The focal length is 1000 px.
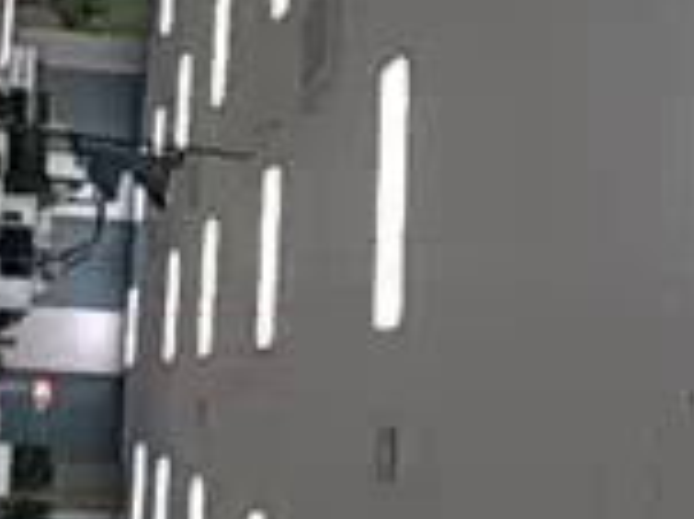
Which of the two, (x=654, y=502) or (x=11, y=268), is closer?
(x=654, y=502)

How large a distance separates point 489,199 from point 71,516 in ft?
33.734

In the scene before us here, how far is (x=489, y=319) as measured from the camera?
3772 millimetres

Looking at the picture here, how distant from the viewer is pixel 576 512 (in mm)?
3111

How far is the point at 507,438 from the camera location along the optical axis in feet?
11.689

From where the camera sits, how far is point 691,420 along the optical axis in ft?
8.716

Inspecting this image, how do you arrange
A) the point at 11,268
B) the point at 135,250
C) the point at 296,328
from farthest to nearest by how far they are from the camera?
1. the point at 135,250
2. the point at 11,268
3. the point at 296,328

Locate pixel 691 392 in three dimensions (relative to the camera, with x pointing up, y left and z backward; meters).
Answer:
(-0.335, -0.839, -2.667)

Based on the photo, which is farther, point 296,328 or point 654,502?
point 296,328

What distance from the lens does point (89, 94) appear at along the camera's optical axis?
12970 mm

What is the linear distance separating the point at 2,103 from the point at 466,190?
17.602ft

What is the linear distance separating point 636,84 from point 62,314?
35.885ft

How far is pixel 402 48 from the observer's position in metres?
4.909

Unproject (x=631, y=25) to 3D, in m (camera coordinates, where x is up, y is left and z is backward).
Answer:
(0.678, -0.802, -3.083)

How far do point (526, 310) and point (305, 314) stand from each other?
2.765 meters

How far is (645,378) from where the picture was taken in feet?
9.346

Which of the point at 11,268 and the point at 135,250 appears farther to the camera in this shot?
the point at 135,250

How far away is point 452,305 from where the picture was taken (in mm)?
4106

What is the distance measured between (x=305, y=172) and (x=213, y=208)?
2.844 metres

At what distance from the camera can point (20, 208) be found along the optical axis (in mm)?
9864

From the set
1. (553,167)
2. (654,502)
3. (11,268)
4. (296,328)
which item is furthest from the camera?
(11,268)

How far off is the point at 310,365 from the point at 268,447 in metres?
1.047

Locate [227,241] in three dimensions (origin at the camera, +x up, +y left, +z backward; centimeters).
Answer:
(15.4, 103.0, -841.6)
